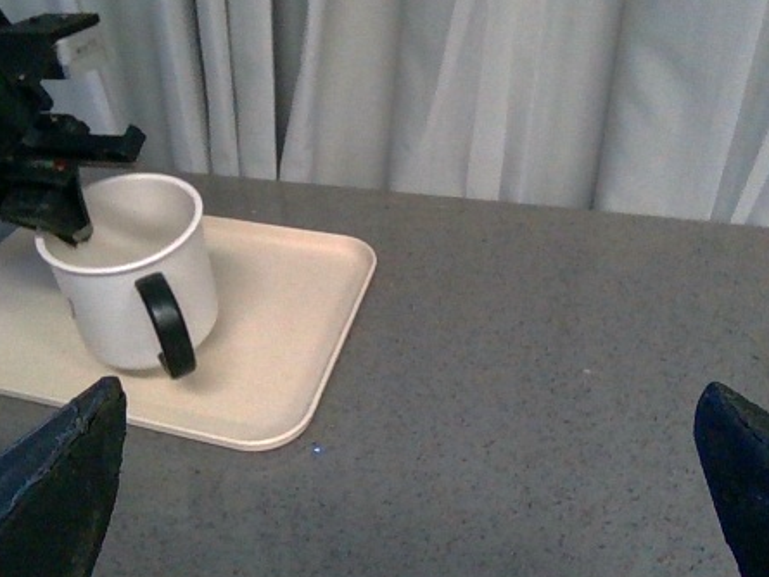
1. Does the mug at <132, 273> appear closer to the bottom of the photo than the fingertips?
No.
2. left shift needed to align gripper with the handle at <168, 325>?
yes
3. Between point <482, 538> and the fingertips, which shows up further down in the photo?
Point <482, 538> is further down in the photo.
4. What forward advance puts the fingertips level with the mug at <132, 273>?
Looks like 24.9 centimetres.
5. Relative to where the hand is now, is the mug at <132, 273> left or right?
Left, I think.
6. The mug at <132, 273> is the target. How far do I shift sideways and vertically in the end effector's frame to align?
In the gripper's frame, pointing the fingers straight at the mug at <132, 273> calls for a shift of 13.3 centimetres to the left and 13.6 centimetres down.
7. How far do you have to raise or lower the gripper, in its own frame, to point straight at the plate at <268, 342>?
The up/down offset of the plate at <268, 342> from the tool axis, in the gripper frame, is 23.1 centimetres down.
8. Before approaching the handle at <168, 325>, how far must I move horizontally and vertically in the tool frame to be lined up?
The in-plane displacement from the gripper axis to the handle at <168, 325> amounts to 11.3 centimetres to the left and 16.1 centimetres down.
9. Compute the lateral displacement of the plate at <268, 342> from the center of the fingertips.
Roughly 7.0 centimetres to the left for the plate at <268, 342>.
